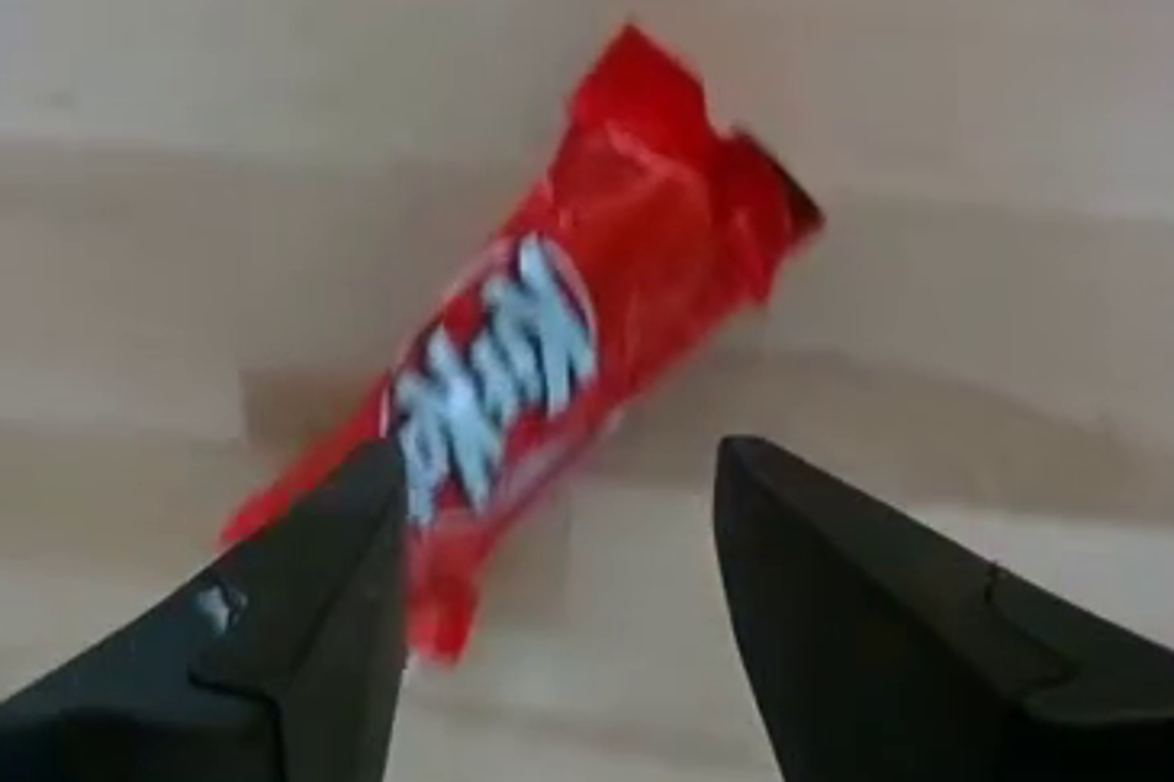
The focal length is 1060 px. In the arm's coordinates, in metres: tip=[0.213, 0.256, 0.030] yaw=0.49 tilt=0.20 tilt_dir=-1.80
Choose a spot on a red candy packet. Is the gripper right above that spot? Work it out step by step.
Red candy packet: at (529, 371)
Where the gripper would land: (603, 373)
Offset right in the image ≈ -0.009 m
Offset up in the image ≈ 0.000 m
Image right, in the arm's axes = (cos(yaw), sin(yaw)) = (cos(0.49), sin(0.49)) = (0.882, 0.471)
Image up, in the arm's axes = (-sin(yaw), cos(yaw)) = (-0.471, 0.882)
Move = offset right * image right + offset up * image up = -0.009 * (0.882, 0.471) + 0.000 * (-0.471, 0.882) = (-0.008, -0.004) m
Target = tip + move = (0.213, 0.256) + (-0.008, -0.004) = (0.205, 0.252) m
Distance to move = sqrt((-0.008)^2 + (-0.004)^2) = 0.009 m
Lined up (within 0.02 m)? 0.009 < 0.02, so yes
